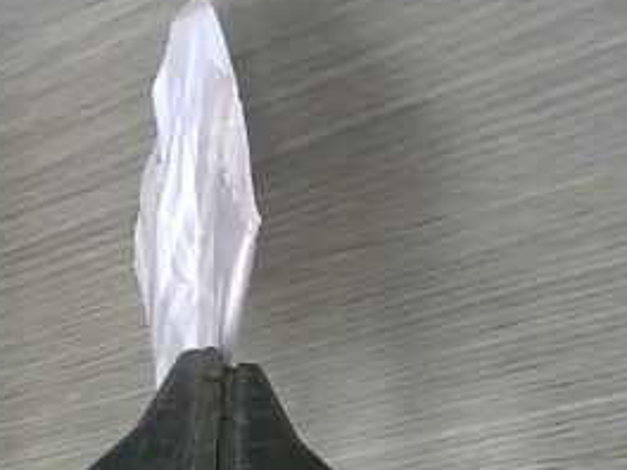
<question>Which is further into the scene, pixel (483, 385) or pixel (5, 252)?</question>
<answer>pixel (5, 252)</answer>
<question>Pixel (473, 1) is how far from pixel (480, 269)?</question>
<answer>6.6 centimeters</answer>
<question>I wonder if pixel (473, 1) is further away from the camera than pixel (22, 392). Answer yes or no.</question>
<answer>no</answer>
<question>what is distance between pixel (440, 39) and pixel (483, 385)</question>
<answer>8.8 centimeters</answer>
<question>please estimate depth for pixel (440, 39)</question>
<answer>23.8 centimeters</answer>
